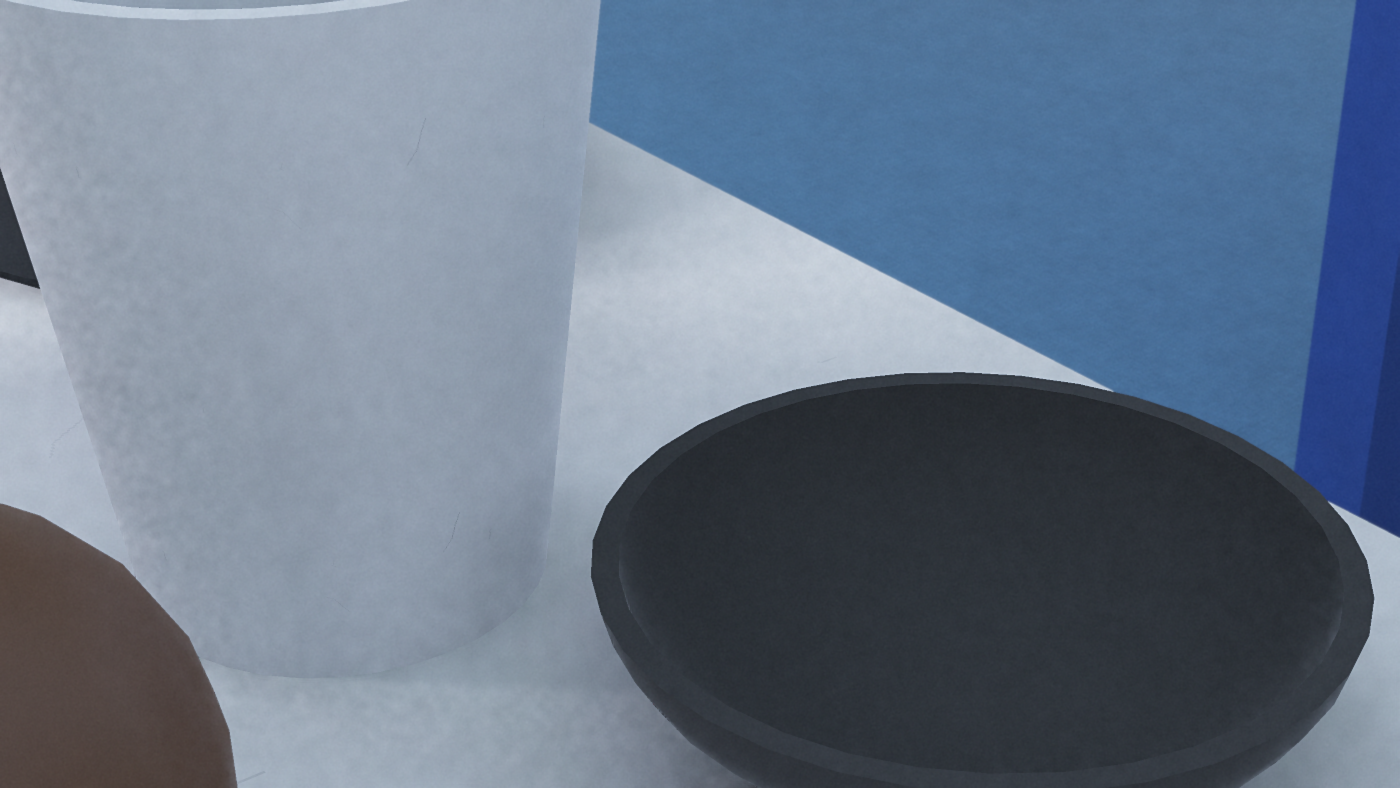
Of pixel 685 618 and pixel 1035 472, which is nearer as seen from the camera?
pixel 685 618

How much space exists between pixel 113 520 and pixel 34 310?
6.9 cm

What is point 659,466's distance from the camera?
25.3 cm

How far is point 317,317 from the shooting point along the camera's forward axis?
22.4cm

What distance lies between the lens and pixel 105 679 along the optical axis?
17.3cm

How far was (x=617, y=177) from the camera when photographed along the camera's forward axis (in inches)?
15.12

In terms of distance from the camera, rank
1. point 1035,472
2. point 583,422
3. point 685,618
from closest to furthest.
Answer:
point 685,618 → point 1035,472 → point 583,422

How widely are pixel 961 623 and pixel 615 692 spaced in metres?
0.041

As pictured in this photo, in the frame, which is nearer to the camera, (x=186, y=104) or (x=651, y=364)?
(x=186, y=104)

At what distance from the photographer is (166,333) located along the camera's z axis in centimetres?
22.6

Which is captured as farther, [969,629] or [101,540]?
[101,540]

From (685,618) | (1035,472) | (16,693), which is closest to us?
(16,693)

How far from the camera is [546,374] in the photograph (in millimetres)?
250

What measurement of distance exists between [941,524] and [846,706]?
3.7cm

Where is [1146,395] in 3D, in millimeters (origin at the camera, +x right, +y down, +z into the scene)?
(363, 1, 1767)

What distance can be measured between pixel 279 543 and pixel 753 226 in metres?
0.143

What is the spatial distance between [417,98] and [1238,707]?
10.8 cm

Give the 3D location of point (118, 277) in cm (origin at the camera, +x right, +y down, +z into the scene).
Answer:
(-6.0, -1.2, 22.4)

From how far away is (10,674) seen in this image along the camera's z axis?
167 mm

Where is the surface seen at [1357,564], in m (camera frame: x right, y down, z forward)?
(0.070, 0.018, 0.232)

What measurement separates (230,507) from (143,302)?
27mm

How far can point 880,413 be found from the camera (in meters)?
0.270

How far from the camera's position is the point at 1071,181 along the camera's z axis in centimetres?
216.3
